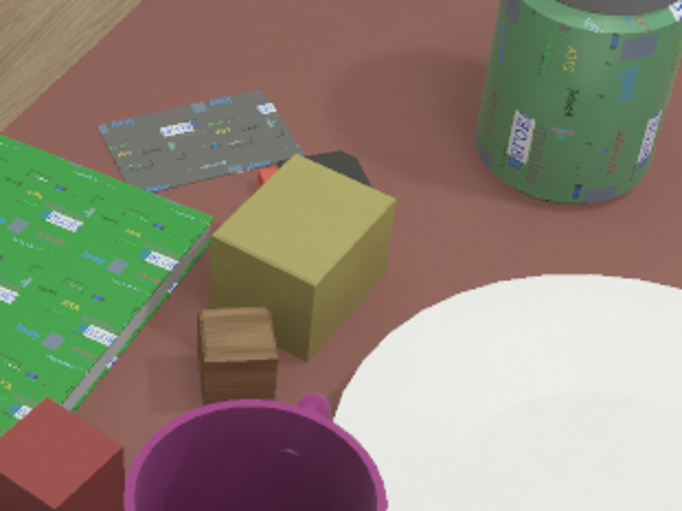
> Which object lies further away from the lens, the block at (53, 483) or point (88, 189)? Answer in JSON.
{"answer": "point (88, 189)"}
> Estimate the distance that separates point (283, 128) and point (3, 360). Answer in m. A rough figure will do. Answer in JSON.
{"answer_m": 0.21}
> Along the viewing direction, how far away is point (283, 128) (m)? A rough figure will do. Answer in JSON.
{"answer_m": 0.79}
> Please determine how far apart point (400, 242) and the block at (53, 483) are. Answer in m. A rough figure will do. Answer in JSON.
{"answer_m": 0.23}
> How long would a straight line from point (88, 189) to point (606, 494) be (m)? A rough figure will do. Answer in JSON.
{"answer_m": 0.26}
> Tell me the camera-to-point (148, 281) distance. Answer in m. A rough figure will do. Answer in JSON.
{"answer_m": 0.69}
